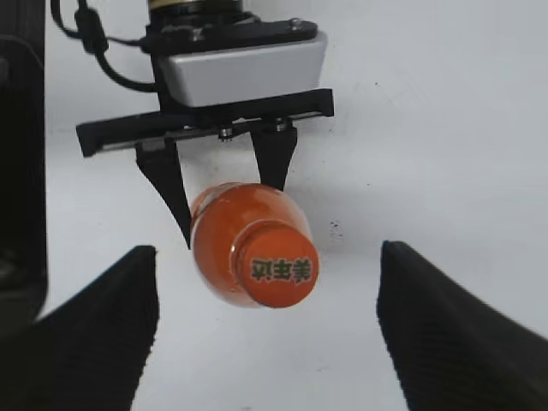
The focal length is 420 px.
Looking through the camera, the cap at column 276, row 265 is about 0.15 metres away.
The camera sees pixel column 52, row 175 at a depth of 0.37 metres.
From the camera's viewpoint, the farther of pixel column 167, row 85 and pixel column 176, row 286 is pixel column 176, row 286.
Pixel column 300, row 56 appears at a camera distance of 0.20 metres.
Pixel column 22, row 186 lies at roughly 0.45 metres from the camera.
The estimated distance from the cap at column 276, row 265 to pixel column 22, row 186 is 0.40 metres.
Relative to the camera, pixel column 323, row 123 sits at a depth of 0.42 metres.
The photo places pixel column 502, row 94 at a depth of 0.46 metres.
